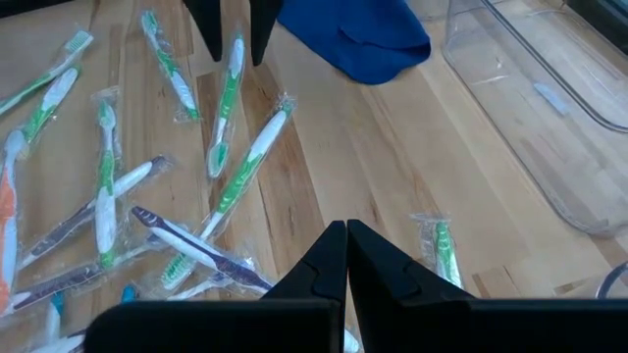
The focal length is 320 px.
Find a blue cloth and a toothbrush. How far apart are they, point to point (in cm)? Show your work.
Blue cloth: pixel (365, 33), depth ≈ 34.0 cm
Toothbrush: pixel (77, 44), depth ≈ 36.8 cm
Offset in the image plane ≈ 33.3 cm
Depth offset = 36.8 − 34.0 = 2.8 cm
Total distance = √(offset in the image plane² + depth offset²) = √(33.3² + 2.8²) = 33.4 cm
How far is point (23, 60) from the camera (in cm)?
38.0
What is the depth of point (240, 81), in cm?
32.7
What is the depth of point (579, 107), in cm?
27.3
